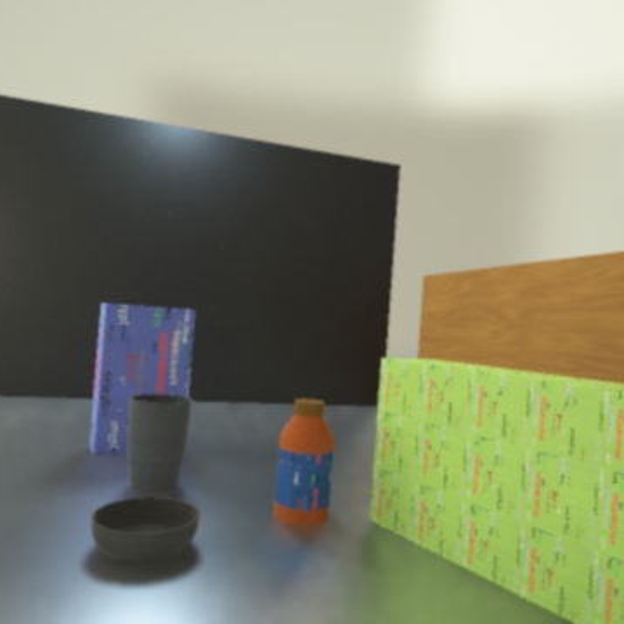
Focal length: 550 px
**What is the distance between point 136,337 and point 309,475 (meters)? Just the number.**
0.339

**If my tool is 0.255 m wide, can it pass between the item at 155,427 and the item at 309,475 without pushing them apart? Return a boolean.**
false

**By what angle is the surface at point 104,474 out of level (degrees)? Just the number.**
0

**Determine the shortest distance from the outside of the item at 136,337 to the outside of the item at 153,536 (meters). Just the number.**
0.258

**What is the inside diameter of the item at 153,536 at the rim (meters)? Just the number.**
0.081

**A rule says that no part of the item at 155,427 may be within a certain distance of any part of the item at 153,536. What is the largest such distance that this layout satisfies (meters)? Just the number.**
0.093

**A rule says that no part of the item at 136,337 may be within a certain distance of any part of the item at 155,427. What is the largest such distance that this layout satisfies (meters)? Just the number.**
0.107

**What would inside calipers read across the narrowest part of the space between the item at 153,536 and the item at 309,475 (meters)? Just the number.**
0.089

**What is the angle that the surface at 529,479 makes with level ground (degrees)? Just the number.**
90

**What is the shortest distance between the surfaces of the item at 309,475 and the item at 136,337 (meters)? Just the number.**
0.252

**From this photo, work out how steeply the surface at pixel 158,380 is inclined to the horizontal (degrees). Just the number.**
90

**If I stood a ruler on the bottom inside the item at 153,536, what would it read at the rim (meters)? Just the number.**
0.022

